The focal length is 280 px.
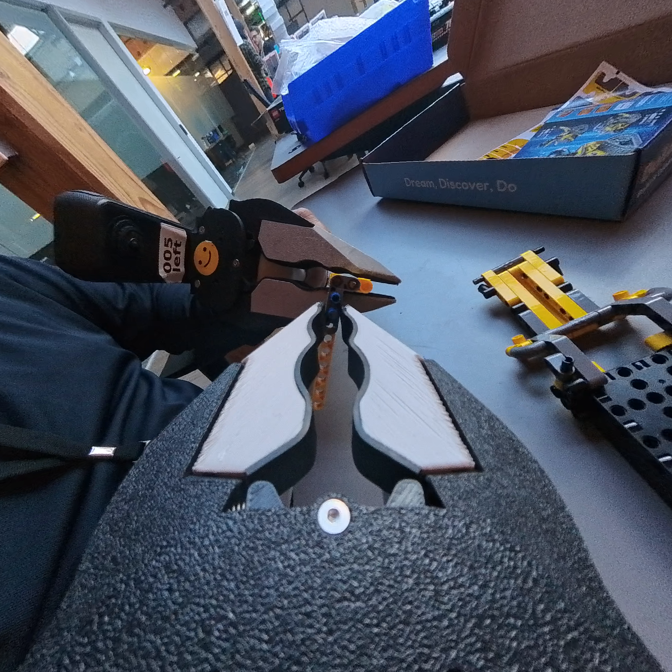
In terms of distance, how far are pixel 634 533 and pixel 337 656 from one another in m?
0.168

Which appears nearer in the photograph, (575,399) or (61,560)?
(575,399)

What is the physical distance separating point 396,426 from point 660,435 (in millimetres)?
139

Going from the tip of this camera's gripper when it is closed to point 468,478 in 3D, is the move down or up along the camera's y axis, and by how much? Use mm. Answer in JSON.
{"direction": "down", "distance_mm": 46}

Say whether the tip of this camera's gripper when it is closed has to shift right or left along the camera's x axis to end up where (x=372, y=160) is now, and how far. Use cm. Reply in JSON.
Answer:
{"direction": "right", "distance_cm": 5.5}

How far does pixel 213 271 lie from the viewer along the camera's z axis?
211mm

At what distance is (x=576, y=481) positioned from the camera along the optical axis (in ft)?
0.480

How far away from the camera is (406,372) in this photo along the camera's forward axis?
0.092 m

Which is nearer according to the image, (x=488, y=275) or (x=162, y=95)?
(x=488, y=275)

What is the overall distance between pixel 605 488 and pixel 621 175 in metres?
0.216

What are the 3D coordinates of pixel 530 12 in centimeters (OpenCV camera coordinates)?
(25.3, -42.1, 36.6)

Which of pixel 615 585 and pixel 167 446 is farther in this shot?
pixel 615 585

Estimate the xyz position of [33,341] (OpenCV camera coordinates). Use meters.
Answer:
(-0.270, 0.005, 0.251)

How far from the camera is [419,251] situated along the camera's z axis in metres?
0.328

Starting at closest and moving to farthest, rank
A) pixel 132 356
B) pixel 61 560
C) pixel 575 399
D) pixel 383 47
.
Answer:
pixel 575 399, pixel 61 560, pixel 132 356, pixel 383 47

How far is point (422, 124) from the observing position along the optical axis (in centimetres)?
44.4

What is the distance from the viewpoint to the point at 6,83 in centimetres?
54.0

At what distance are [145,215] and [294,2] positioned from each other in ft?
23.195

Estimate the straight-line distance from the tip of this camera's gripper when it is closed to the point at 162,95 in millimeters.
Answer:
5985

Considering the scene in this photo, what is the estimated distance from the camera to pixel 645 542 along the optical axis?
0.124 metres

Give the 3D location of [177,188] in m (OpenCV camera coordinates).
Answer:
(-2.249, -2.100, 4.004)

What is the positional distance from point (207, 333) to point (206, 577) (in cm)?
38.1

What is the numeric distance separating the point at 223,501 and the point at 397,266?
1.016 ft

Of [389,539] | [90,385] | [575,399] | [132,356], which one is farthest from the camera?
[132,356]

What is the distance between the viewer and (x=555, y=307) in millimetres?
201

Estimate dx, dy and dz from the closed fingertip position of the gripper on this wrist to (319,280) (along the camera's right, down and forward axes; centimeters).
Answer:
(-1.4, -3.5, 9.8)

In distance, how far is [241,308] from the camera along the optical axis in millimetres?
208
